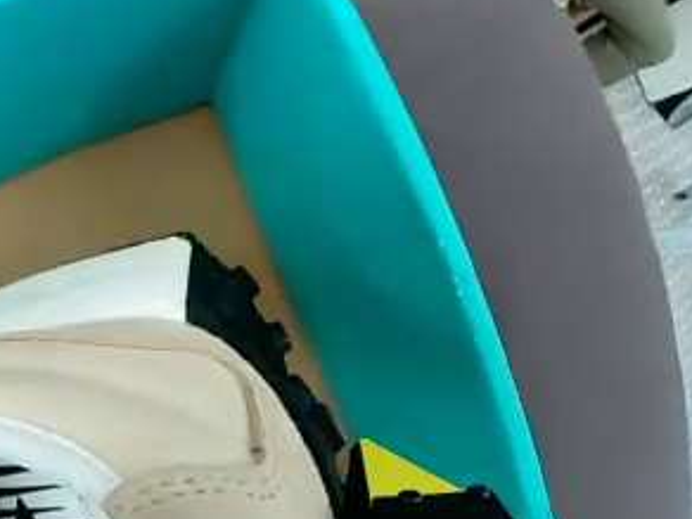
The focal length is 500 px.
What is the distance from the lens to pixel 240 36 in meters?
0.170

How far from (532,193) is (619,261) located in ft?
0.357

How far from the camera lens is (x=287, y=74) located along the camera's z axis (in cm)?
15.1

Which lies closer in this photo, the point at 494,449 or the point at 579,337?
the point at 494,449

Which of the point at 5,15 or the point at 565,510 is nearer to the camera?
the point at 5,15

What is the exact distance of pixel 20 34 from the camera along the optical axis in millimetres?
102

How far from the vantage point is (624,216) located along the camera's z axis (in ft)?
1.203

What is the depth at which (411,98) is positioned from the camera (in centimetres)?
29.4

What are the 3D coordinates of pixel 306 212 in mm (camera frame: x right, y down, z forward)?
(-14, -18, 184)

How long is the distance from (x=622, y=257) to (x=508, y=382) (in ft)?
0.972

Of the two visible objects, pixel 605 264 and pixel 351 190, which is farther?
pixel 605 264

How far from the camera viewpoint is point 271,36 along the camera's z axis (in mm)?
150

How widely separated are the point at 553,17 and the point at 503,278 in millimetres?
231

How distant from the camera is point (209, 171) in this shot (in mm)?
234

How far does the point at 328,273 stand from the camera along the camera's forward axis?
0.191m

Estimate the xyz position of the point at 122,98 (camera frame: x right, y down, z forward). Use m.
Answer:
(-0.089, -0.065, 0.178)

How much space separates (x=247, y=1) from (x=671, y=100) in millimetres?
2191
